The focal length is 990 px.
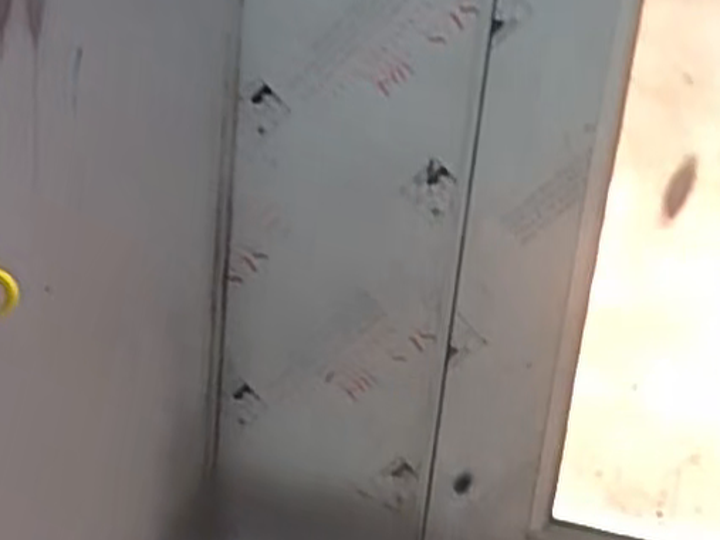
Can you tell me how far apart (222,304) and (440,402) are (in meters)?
0.447

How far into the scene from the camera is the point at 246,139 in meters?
1.618

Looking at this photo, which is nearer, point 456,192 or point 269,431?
point 456,192

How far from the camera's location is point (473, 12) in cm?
146.9

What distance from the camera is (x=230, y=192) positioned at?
1.711 meters

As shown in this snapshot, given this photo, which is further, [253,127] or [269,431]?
[269,431]

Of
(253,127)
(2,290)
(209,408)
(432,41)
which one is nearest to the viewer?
(2,290)

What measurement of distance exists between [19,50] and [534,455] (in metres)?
1.205

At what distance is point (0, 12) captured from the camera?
112.6 centimetres

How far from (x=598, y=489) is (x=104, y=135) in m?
1.178

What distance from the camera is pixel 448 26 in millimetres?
1457

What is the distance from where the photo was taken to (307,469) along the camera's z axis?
1927 mm

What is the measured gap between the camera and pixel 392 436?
6.147 ft

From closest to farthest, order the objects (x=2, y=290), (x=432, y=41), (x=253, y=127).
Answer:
(x=2, y=290), (x=432, y=41), (x=253, y=127)

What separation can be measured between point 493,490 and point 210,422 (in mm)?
579

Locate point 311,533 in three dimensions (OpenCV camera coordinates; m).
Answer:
(-0.096, 0.528, 1.993)

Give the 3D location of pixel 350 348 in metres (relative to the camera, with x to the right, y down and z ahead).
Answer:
(-0.018, 0.143, 1.805)

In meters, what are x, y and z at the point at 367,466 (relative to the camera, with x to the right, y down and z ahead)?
(0.014, 0.377, 1.901)

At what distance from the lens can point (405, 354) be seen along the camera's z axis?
1802 mm

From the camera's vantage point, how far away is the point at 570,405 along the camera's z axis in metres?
1.894

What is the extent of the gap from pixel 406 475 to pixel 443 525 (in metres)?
0.138

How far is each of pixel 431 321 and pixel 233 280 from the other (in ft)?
1.179

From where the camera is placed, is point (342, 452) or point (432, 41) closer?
point (432, 41)
